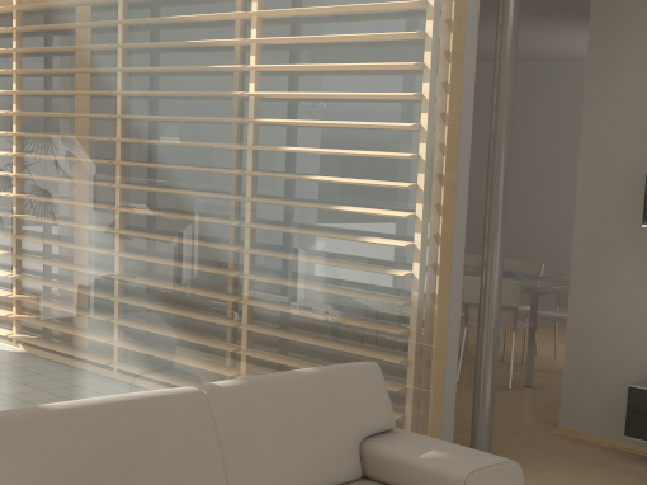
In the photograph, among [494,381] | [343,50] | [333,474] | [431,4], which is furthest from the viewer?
[494,381]

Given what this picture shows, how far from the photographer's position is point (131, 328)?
4.61 metres

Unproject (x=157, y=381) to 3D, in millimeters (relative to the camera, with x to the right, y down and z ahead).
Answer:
(-684, 579, 4721)

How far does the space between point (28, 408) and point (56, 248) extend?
3.32 feet

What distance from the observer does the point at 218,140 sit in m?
4.84

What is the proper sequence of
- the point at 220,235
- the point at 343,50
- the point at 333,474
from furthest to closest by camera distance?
the point at 343,50
the point at 220,235
the point at 333,474

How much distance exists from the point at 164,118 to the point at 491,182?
7.03ft

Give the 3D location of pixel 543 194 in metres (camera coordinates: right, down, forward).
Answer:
(2.27, -0.49, 11.54)

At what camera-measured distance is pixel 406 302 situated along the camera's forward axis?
5.74 m

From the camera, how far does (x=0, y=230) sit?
420 centimetres

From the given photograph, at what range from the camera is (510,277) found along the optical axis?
893 cm

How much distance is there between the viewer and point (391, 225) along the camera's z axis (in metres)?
5.61

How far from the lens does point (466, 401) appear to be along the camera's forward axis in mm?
7711

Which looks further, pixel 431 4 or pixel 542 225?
pixel 542 225

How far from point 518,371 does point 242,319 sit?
174 inches

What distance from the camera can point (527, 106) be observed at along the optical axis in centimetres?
1168

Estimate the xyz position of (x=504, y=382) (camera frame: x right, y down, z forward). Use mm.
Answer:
(1373, 1063, 8432)

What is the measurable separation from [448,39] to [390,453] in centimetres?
245

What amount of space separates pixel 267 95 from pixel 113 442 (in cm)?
195

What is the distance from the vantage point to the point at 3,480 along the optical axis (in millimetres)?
3296

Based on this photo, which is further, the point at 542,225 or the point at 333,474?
the point at 542,225

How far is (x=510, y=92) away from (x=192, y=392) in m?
2.96
